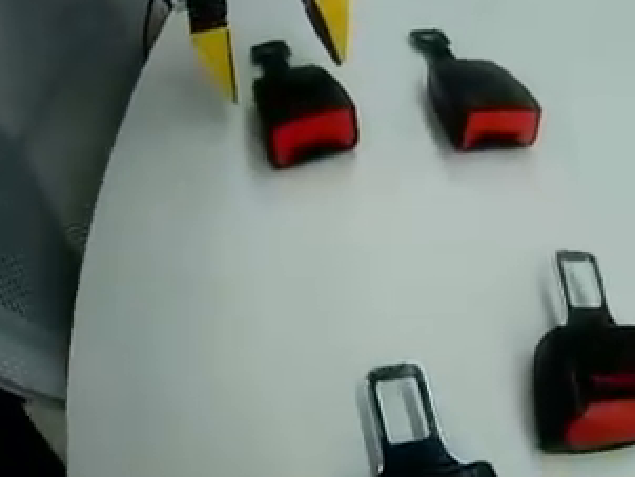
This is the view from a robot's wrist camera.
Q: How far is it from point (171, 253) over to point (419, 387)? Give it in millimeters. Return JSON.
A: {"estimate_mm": 139}
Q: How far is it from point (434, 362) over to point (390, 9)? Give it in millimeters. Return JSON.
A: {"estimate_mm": 353}
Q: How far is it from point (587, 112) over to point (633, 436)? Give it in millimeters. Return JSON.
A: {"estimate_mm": 247}
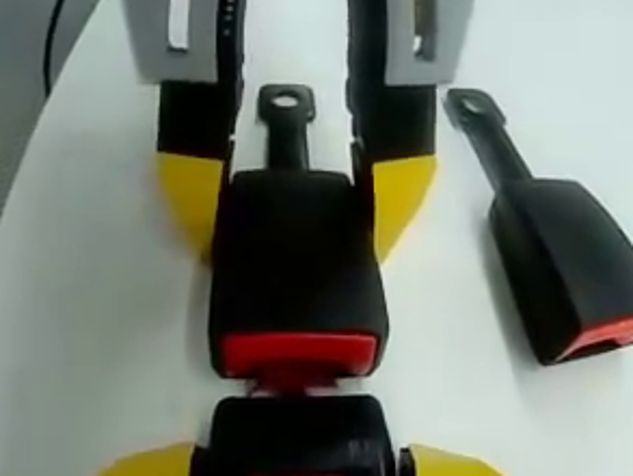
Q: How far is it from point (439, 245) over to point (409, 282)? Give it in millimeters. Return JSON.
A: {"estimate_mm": 25}
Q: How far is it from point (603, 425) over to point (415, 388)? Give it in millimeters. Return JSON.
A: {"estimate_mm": 82}
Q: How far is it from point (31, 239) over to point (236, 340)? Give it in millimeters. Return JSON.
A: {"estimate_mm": 116}
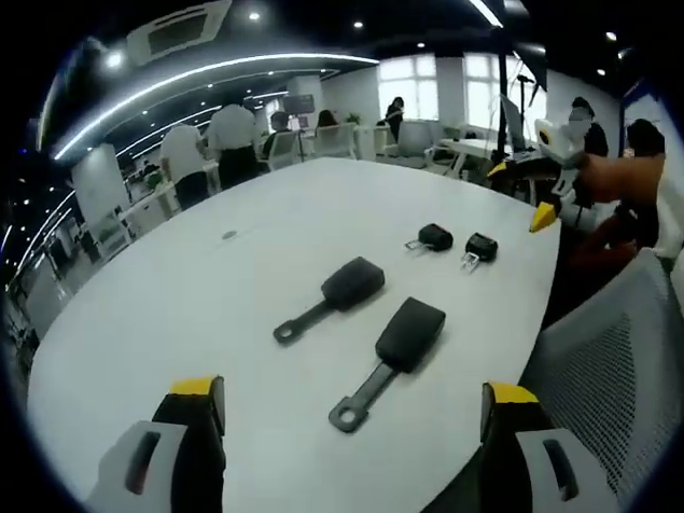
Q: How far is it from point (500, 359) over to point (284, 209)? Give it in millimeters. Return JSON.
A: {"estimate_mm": 617}
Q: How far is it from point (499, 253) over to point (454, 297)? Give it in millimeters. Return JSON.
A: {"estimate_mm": 184}
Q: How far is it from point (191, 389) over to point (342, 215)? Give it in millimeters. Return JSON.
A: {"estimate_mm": 517}
